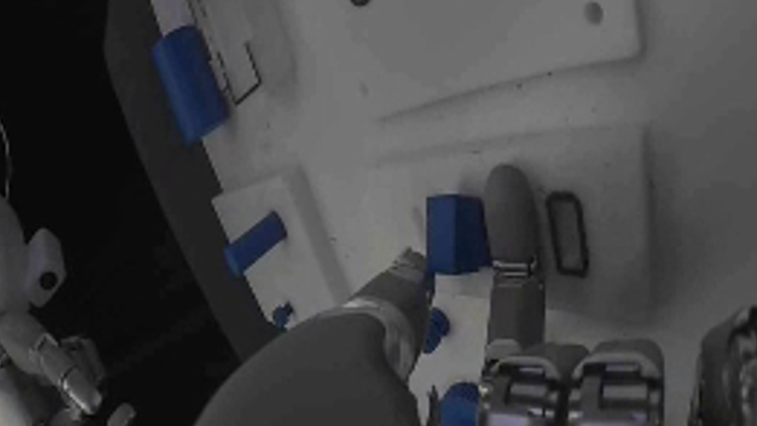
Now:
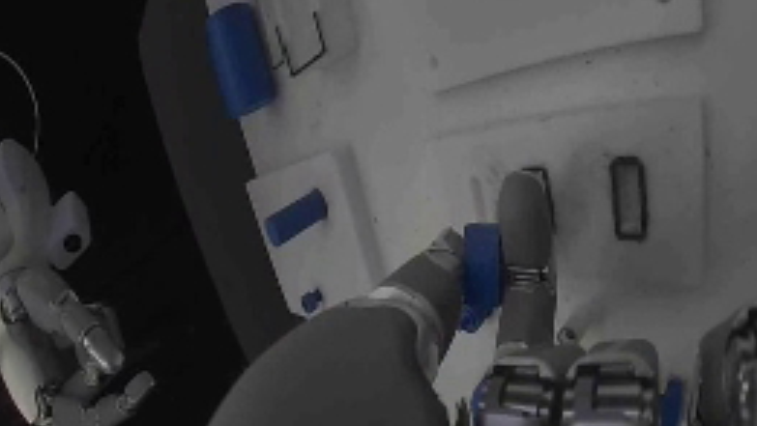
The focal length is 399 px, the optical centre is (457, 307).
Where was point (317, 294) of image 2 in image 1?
[288, 308]
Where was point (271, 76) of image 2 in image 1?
[221, 98]
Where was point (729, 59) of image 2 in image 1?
[675, 80]
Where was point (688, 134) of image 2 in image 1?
[628, 169]
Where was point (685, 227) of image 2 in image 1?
[629, 264]
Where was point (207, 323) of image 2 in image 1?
[199, 318]
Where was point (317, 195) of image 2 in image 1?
[275, 218]
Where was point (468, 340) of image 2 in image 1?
[429, 358]
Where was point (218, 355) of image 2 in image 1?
[212, 348]
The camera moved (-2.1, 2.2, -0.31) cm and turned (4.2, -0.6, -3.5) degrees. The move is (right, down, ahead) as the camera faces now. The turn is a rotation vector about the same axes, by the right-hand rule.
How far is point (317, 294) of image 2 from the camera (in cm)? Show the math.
In image 1: (288, 308)
Lens distortion: too large to triangulate
Depth ≈ 29.4 cm
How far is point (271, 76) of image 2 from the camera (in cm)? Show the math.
In image 1: (221, 98)
Lens distortion: too large to triangulate
Depth ≈ 23.9 cm
